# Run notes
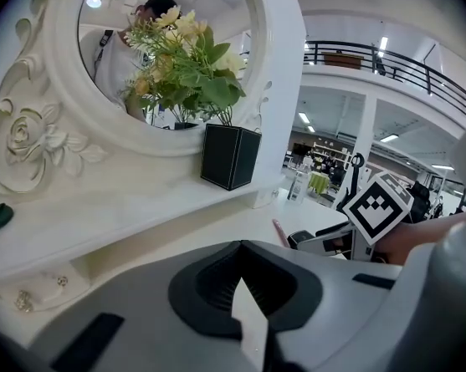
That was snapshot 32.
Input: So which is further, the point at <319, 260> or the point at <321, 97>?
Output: point at <321, 97>
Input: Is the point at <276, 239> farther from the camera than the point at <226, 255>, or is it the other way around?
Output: point at <276, 239>
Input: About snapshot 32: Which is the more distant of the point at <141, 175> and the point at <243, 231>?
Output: point at <243, 231>
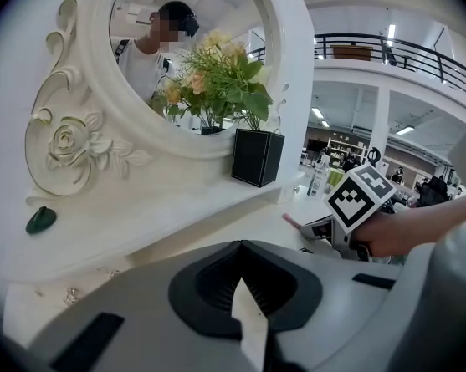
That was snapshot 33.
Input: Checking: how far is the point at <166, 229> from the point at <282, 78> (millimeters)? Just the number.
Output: 524
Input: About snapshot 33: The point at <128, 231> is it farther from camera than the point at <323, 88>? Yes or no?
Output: No
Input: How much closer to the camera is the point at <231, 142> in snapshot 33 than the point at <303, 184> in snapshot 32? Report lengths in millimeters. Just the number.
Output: 118
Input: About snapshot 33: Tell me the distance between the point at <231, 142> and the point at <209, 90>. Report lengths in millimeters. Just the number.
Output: 143
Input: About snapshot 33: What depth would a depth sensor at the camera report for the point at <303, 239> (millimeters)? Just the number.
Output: 254
